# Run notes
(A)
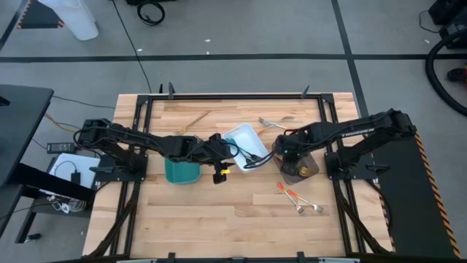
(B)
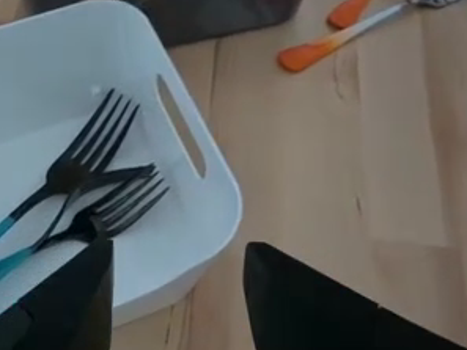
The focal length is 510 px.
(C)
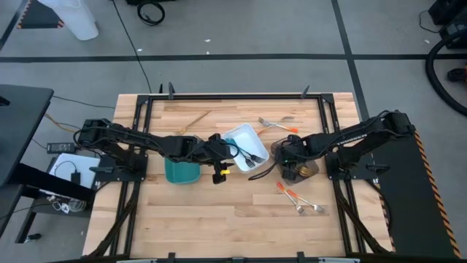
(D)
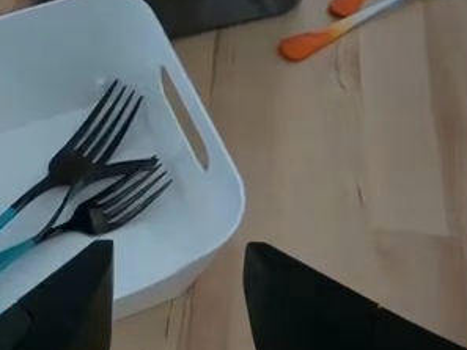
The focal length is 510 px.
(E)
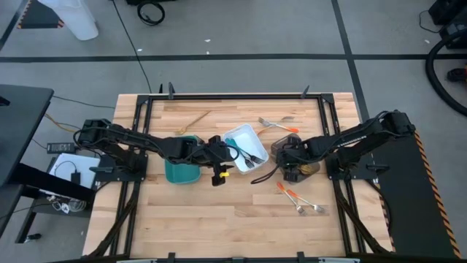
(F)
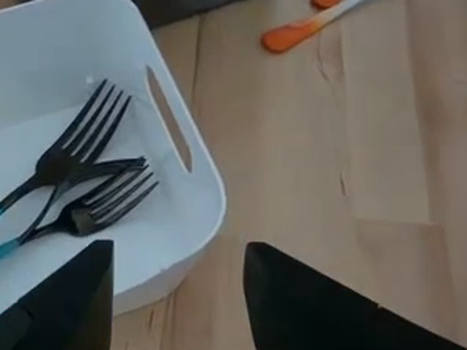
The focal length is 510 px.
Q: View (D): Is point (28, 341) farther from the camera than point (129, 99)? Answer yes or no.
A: No.
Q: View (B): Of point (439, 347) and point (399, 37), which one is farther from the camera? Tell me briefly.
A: Point (399, 37).
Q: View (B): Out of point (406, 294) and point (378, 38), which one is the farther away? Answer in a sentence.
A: Point (378, 38) is further away.
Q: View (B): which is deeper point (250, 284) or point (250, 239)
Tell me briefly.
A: Point (250, 239).
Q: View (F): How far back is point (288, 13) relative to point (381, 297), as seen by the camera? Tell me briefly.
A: Around 82 mm, I think.
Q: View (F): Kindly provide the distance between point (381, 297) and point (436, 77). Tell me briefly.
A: About 150 mm.
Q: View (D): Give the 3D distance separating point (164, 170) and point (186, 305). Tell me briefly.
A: Just about 73 mm.
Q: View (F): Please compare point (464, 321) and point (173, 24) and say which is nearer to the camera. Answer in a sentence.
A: Point (464, 321) is closer.
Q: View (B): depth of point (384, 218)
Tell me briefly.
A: About 295 mm.
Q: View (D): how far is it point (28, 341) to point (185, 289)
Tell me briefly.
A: About 191 mm.
